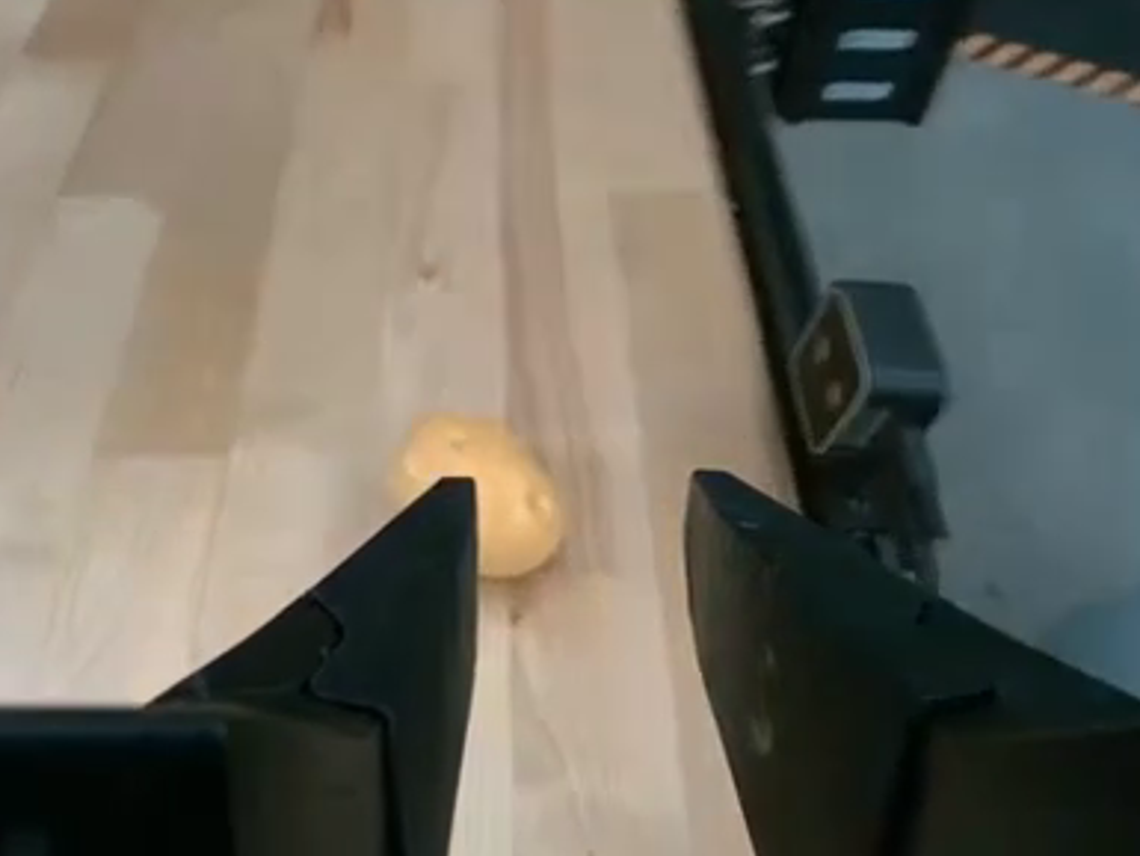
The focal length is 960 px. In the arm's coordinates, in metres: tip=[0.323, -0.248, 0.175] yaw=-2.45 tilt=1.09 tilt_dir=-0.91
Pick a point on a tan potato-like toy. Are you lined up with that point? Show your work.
Tan potato-like toy: pixel (460, 445)
Going straight down, the gripper lands: below the image
Offset right in the image ≈ -0.006 m
Offset up in the image ≈ 0.117 m
Image right, in the arm's axes = (cos(yaw), sin(yaw)) = (cos(-2.45), sin(-2.45)) = (-0.770, -0.638)
Image up, in the arm's axes = (-sin(yaw), cos(yaw)) = (0.638, -0.770)
Move = offset right × image right + offset up × image up = -0.006 × (-0.770, -0.638) + 0.117 × (0.638, -0.770) = (0.079, -0.086) m
New position = tip + move = (0.323, -0.248) + (0.079, -0.086) = (0.402, -0.334) m
Length of the move = √(0.079² + (-0.086)²) = 0.117 m
Lined up (within 0.02 m)? 0.117 ≥ 0.02, so no
